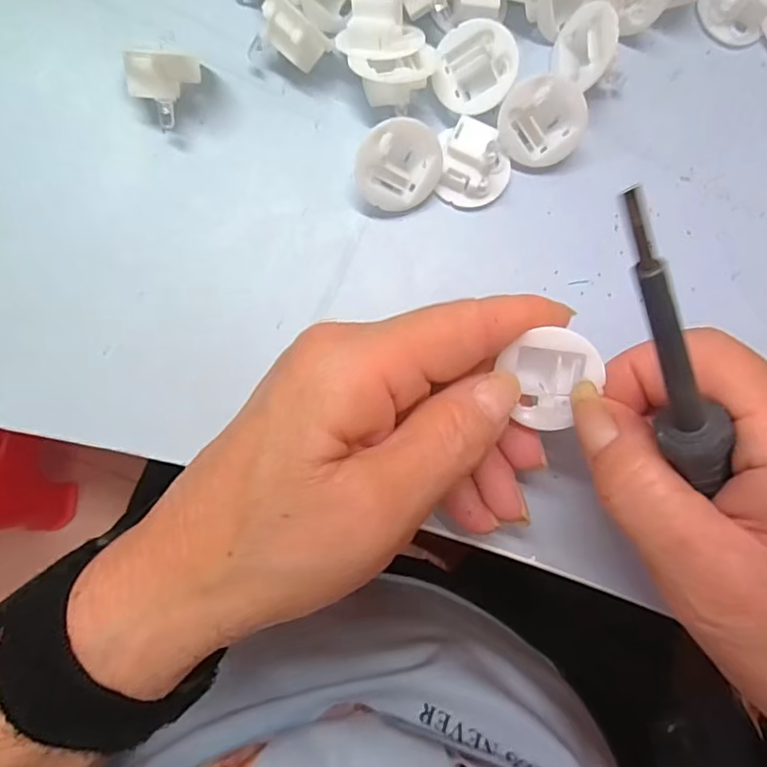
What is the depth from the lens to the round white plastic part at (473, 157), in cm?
21.1
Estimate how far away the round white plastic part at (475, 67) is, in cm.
20.9
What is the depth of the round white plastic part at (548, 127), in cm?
21.6
